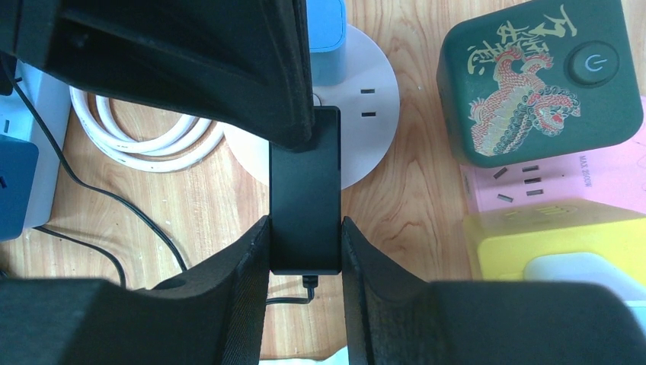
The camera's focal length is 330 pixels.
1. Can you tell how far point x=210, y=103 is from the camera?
About 0.103m from the camera.
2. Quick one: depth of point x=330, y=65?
Point x=330, y=65 sits about 0.152m away.
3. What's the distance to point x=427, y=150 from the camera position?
Roughly 0.205m from the viewpoint.
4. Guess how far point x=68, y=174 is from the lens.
Around 0.213m.
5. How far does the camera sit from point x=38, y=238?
That's 0.225m.
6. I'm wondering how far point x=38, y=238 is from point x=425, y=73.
approx 0.284m
